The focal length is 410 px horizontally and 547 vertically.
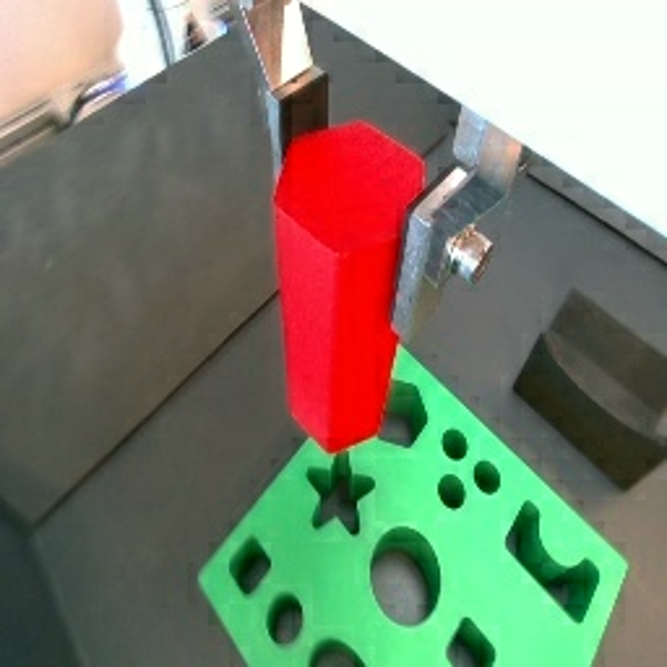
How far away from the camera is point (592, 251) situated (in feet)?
1.655

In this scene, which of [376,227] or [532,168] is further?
[532,168]

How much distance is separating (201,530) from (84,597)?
0.103m

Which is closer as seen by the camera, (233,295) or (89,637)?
(89,637)

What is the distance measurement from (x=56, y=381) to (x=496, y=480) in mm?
394

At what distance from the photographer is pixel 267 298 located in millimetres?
480

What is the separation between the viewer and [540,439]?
1.305ft

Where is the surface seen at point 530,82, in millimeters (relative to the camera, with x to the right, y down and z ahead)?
(36, -33, 70)

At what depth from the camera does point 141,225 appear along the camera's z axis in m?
0.398

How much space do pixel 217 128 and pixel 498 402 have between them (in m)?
0.364

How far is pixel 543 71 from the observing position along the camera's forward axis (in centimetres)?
6.8

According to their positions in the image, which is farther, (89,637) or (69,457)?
(69,457)

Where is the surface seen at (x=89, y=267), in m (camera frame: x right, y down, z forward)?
(-0.219, -0.048, 0.376)

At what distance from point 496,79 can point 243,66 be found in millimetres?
430

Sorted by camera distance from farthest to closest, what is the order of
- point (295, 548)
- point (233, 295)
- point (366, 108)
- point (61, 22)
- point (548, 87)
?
point (61, 22) > point (366, 108) > point (233, 295) > point (295, 548) > point (548, 87)

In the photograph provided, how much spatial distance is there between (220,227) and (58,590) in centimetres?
29.3

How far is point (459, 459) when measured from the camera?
36.1cm

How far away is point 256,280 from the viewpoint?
47.0 cm

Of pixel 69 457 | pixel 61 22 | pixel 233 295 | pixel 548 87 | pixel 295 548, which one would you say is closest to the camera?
pixel 548 87

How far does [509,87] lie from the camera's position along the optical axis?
7.3 cm

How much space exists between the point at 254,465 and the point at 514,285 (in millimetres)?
337

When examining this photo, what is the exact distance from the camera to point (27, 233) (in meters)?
0.346

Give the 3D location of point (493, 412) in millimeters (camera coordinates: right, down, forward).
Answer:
(170, 58, 411)
